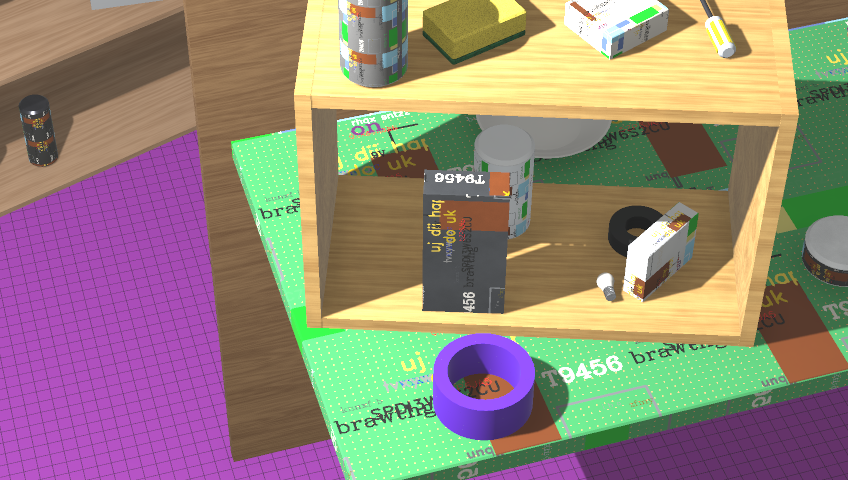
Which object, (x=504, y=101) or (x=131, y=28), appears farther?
(x=131, y=28)

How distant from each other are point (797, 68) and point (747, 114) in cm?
58.9

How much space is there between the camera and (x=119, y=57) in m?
3.651

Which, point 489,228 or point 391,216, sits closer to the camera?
point 489,228

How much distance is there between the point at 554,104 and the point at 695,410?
390mm

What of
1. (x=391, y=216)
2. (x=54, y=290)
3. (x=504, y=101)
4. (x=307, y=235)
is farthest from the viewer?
(x=54, y=290)

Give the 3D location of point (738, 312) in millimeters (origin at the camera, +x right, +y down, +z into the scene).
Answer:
(341, 79, 2072)

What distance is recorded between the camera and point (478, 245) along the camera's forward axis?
1.996 meters

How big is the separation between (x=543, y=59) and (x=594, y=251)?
1.086 ft

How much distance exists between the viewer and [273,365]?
9.420 feet

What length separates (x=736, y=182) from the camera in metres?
2.134

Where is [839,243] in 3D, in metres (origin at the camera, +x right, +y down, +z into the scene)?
(0.461, 0.004, 2.122)

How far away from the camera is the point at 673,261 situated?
6.867 ft

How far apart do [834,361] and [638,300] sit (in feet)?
0.718

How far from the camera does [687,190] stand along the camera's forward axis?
2.207 m

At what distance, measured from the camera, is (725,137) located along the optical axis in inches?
90.33

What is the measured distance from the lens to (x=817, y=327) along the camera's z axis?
81.93 inches
